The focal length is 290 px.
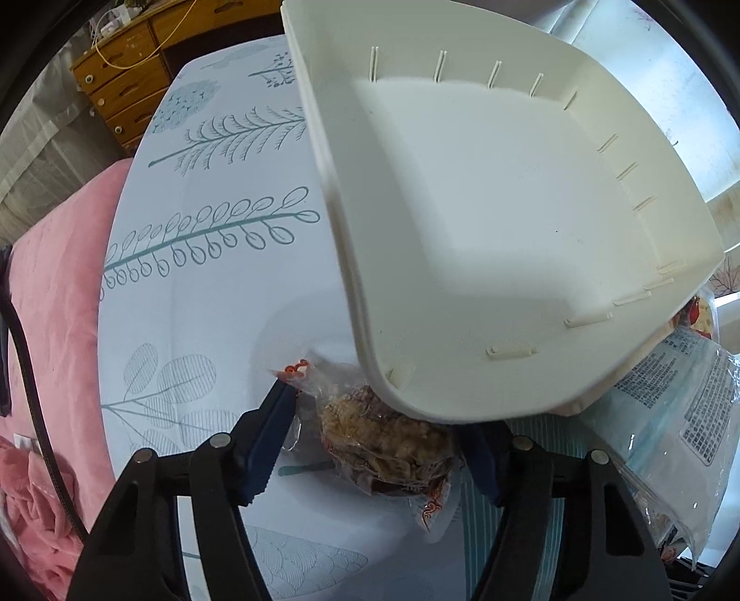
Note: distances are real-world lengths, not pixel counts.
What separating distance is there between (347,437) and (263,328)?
0.064 m

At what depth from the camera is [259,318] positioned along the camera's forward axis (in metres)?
0.127

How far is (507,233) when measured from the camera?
138 mm

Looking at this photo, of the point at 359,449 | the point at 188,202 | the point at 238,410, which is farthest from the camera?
the point at 188,202

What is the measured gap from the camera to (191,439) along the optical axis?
0.358 ft

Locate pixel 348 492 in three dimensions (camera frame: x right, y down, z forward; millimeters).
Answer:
(-9, 78, 107)

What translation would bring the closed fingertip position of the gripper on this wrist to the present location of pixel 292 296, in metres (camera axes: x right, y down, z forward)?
(-0.036, -0.042, 0.000)

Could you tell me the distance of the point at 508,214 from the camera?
142 millimetres

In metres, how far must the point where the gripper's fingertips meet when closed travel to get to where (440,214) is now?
0.093

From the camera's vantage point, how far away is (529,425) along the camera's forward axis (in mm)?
108

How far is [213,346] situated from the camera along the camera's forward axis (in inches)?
4.81

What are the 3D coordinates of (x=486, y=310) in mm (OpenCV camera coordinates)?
(55, -1, 127)

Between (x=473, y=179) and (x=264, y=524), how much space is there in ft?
0.694

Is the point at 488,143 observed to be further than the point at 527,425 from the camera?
Yes

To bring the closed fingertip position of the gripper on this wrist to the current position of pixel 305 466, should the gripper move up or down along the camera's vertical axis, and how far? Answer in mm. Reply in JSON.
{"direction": "down", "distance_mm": 32}

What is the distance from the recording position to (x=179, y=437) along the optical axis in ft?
0.356

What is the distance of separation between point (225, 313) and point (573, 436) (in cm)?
18.7

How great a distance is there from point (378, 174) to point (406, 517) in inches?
6.66

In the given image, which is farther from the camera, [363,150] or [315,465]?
[363,150]

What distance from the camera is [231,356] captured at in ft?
0.400

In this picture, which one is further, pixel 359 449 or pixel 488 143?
pixel 488 143

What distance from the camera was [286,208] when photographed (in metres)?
0.142

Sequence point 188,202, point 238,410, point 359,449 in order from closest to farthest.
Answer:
1. point 359,449
2. point 238,410
3. point 188,202

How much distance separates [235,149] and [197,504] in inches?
7.51

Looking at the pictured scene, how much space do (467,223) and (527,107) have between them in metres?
0.163

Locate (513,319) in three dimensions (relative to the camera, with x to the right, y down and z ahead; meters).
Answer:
(0.070, 0.003, 0.127)

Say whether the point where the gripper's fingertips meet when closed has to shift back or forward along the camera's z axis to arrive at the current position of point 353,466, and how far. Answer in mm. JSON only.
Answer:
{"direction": "back", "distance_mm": 38}
